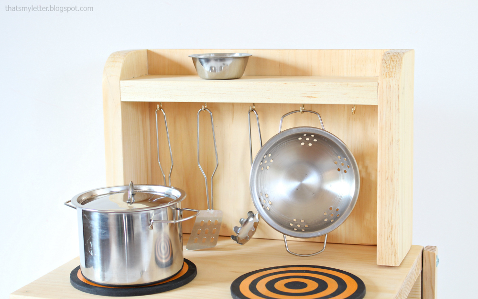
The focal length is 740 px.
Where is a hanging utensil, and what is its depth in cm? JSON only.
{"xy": [304, 181], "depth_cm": 88.6}
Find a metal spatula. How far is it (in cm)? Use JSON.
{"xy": [210, 215], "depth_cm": 94.5}
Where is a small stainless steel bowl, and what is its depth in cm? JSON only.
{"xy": [220, 65], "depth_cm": 84.6}
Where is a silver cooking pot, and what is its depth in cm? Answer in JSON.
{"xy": [130, 234], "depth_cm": 75.9}
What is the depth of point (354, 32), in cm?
100.7
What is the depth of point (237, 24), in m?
1.042
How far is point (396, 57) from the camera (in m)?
0.795
